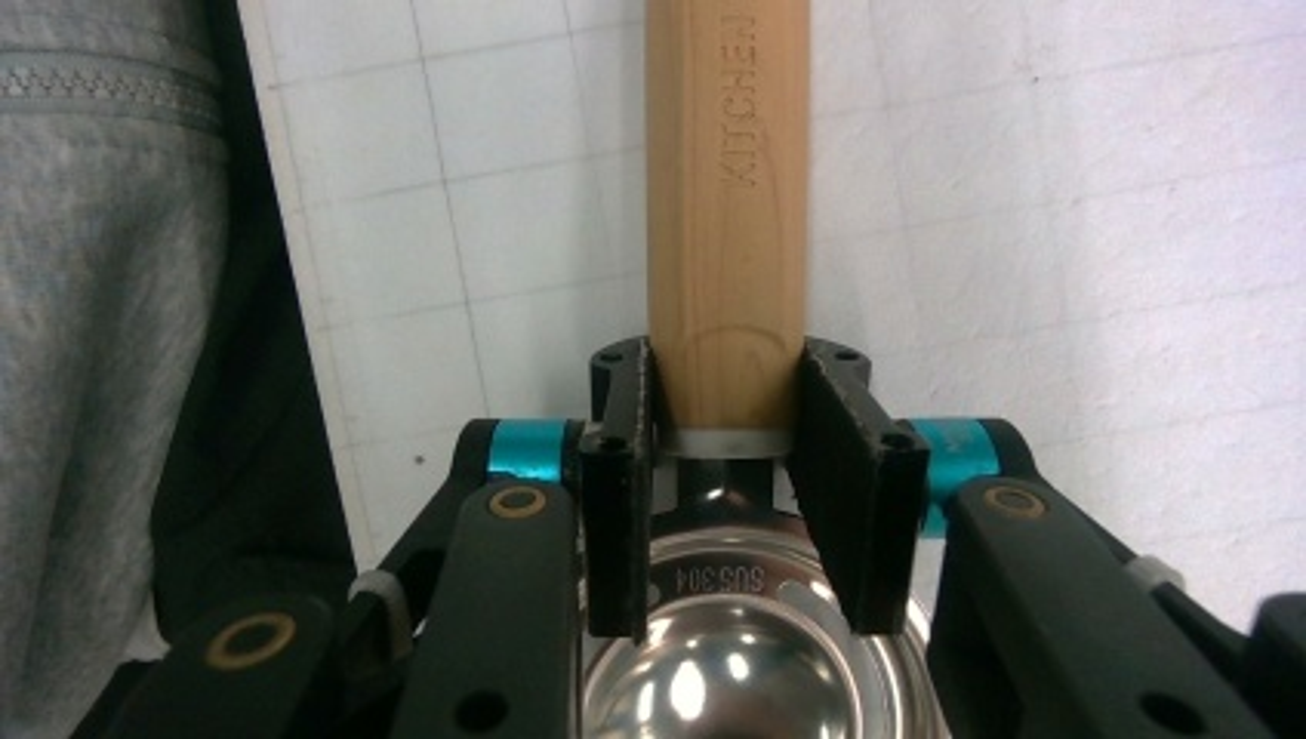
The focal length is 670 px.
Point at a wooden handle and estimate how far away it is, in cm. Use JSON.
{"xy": [728, 44], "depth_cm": 8.4}
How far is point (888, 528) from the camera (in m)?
0.071
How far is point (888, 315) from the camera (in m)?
0.111
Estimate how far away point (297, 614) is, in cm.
5.6
